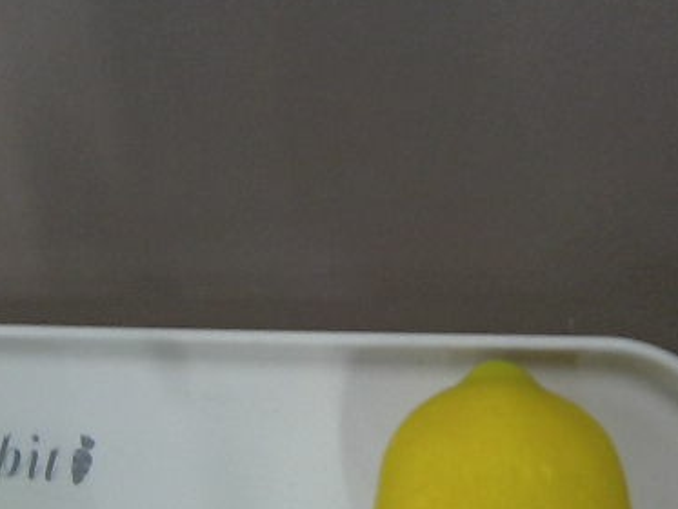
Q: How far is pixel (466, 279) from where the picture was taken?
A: 24.6cm
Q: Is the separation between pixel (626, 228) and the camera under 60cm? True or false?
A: true
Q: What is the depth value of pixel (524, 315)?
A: 24.2cm
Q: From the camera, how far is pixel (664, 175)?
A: 22.8cm
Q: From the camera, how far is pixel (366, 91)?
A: 25.1cm
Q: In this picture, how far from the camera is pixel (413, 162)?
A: 24.8cm
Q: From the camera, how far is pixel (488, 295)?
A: 24.5cm
